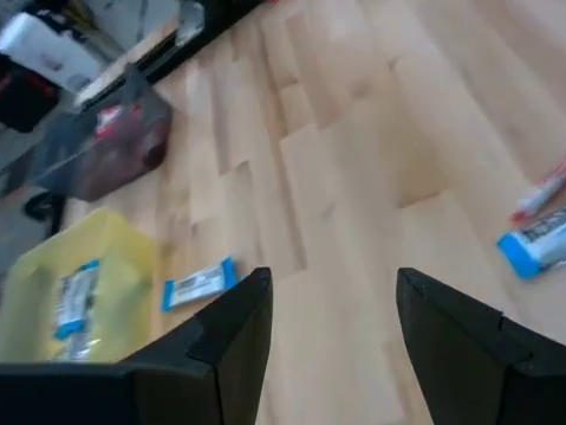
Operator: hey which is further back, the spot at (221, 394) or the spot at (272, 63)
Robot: The spot at (272, 63).
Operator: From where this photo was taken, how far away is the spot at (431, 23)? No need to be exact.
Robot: 14 inches.
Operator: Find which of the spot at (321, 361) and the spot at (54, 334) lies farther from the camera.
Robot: The spot at (54, 334).
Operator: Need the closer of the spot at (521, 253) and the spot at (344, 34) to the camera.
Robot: The spot at (521, 253).
